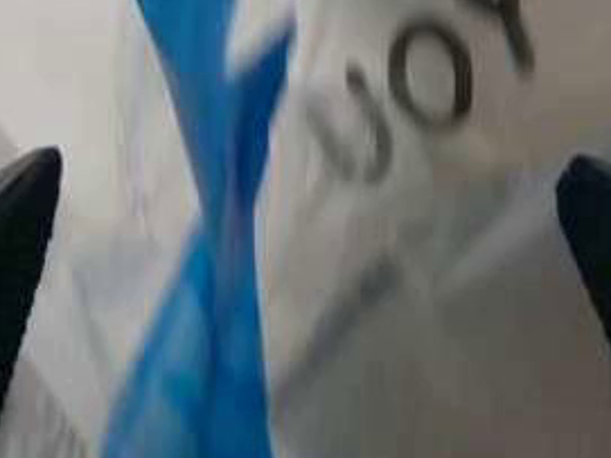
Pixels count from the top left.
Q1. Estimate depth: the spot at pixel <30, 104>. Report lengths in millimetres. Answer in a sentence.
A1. In camera coordinates, the spot at pixel <30, 104> has a depth of 388 mm.

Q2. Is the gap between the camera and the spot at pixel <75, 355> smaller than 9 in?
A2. no

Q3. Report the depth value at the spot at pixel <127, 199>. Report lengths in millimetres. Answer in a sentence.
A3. The spot at pixel <127, 199> lies at roughly 432 mm from the camera.

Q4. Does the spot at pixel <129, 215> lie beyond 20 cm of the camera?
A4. yes

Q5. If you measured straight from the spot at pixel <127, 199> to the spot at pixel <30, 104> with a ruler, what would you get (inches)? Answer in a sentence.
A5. From the spot at pixel <127, 199> to the spot at pixel <30, 104> it is 2.9 in.

